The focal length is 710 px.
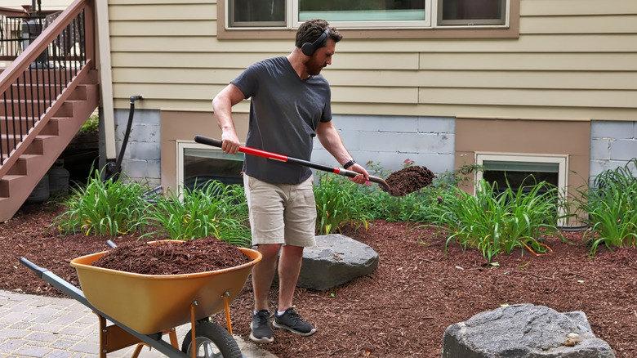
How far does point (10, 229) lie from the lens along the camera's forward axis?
6723 millimetres

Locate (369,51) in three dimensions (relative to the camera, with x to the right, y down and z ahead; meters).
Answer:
(0.52, -1.30, 7.23)

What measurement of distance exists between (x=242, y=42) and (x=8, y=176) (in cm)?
273

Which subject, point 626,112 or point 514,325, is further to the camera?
point 626,112

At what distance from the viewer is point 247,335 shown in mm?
4133

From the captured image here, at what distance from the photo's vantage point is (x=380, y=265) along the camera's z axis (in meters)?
5.30

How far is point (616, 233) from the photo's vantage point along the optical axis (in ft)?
17.4

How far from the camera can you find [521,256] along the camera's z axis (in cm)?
525

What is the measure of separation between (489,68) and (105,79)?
4.19 m

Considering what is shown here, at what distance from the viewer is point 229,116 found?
3.64m

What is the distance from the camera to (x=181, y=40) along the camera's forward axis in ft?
25.5

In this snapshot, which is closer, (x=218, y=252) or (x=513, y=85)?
(x=218, y=252)

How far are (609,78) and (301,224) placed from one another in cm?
402

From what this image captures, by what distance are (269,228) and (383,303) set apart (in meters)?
1.12

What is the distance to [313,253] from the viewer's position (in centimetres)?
488

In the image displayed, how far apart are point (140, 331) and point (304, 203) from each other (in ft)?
4.40

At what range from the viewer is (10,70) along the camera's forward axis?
698 cm

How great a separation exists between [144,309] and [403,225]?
3.83 meters

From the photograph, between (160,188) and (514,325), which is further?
(160,188)

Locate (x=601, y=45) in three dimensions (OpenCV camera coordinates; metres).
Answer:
(2.65, -1.25, 6.63)

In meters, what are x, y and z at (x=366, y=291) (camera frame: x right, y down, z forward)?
(0.33, 0.77, 4.83)

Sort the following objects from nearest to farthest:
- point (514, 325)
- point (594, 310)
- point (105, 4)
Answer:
1. point (514, 325)
2. point (594, 310)
3. point (105, 4)

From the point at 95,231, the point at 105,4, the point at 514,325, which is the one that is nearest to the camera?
the point at 514,325
